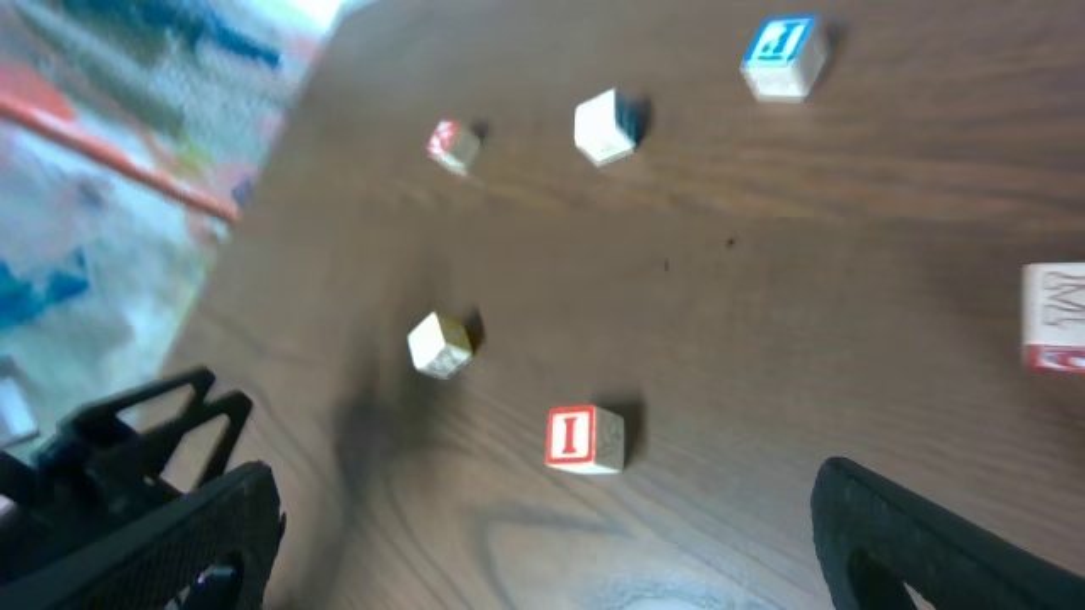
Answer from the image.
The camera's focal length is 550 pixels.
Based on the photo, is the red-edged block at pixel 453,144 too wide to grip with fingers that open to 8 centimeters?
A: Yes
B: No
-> B
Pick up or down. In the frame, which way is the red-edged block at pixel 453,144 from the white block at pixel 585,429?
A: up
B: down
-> A
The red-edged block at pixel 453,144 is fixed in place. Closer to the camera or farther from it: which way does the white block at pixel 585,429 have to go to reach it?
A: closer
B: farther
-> B
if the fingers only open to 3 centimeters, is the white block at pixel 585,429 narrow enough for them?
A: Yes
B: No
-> B
